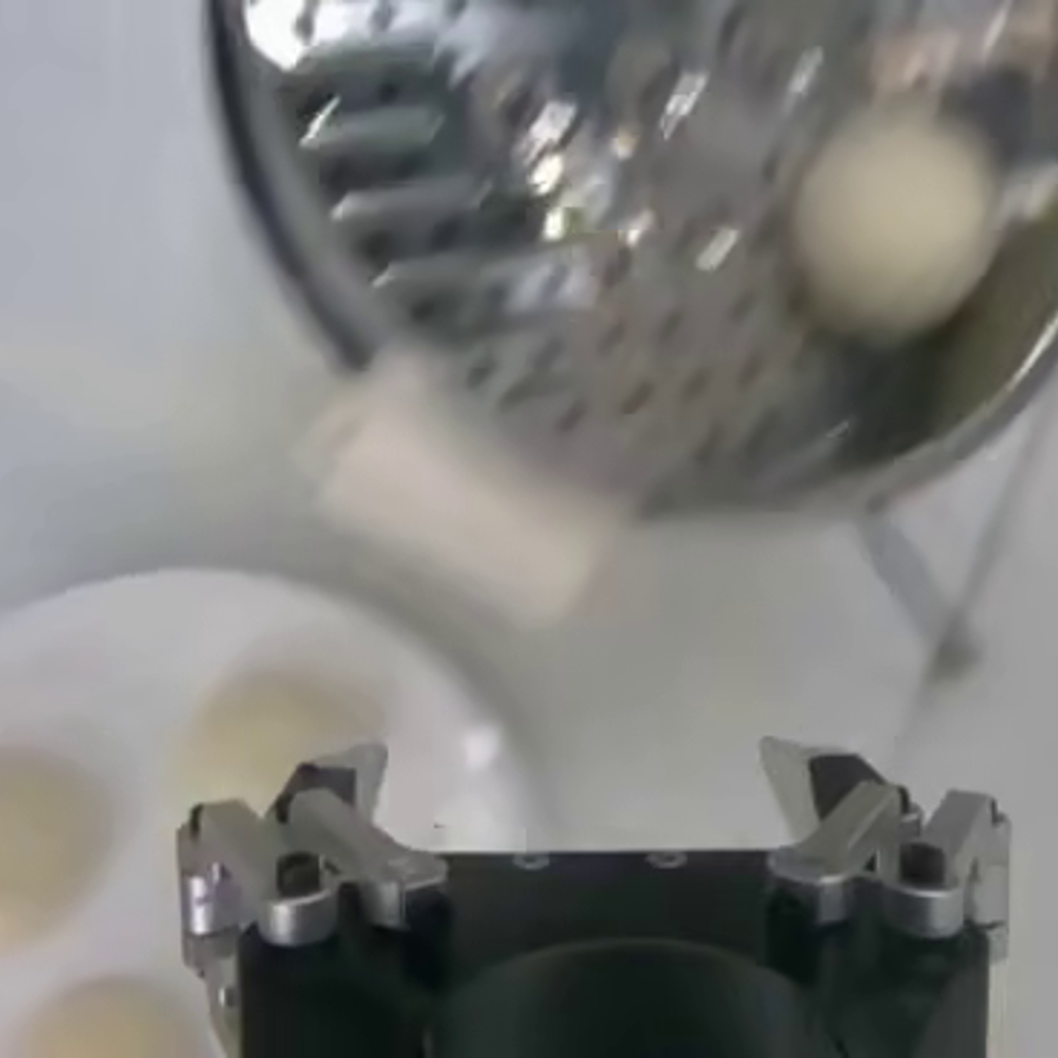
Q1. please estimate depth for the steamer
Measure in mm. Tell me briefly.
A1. Looking through the camera, the steamer is about 305mm away.

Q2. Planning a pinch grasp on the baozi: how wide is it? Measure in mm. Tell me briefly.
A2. The baozi is approximately 67mm in width.

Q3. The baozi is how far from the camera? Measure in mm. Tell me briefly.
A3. The z-distance from the camera to the baozi is 316mm.

